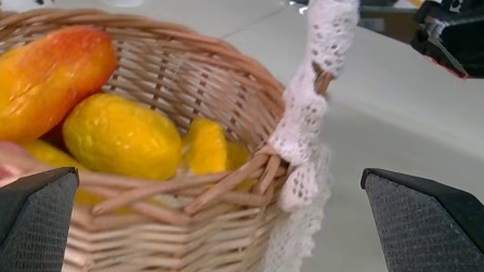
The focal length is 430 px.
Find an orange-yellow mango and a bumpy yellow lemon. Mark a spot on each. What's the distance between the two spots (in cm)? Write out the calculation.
Orange-yellow mango: pixel (41, 81), depth ≈ 22.5 cm
Bumpy yellow lemon: pixel (123, 134), depth ≈ 23.2 cm
Offset across the image ≈ 5.0 cm
Depth offset = 23.2 - 22.5 = 0.7 cm
Total distance = √(offset across the image² + depth offset²) = √(5.0² + 0.7²) = 5.0 cm
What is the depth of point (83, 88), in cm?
24.7
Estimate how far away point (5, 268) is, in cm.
6.5
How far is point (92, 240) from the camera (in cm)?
14.4
